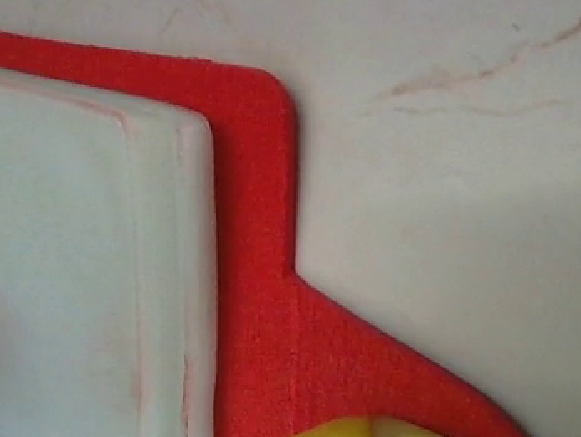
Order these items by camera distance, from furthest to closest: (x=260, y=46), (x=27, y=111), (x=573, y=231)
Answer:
(x=27, y=111) > (x=260, y=46) > (x=573, y=231)

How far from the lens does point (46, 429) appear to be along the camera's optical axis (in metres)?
0.136

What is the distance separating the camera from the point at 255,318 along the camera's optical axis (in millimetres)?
102

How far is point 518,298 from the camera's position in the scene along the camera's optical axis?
0.078 m

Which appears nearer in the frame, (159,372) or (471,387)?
(471,387)

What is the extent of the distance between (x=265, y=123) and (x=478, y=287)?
0.037 metres

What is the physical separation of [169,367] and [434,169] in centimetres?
5.5

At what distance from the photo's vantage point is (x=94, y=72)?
0.370 ft

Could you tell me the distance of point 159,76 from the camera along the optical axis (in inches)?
4.08

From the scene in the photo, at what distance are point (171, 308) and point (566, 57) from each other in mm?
68

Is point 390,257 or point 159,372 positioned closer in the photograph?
point 390,257

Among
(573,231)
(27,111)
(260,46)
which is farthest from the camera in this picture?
(27,111)

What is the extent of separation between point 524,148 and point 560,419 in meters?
0.034

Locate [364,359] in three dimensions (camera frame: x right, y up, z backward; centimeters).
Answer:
(1.0, -2.0, -9.2)

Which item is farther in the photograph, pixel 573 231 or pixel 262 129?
pixel 262 129

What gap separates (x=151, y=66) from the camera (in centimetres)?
10.5

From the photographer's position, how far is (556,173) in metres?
0.072

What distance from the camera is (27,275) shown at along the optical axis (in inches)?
5.00

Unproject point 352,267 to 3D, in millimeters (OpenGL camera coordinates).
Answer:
(9, -7, -92)

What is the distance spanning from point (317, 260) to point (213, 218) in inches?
0.67

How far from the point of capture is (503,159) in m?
0.076

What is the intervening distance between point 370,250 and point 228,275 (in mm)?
25

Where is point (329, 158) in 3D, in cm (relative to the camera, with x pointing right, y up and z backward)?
(0.5, 0.8, -9.1)
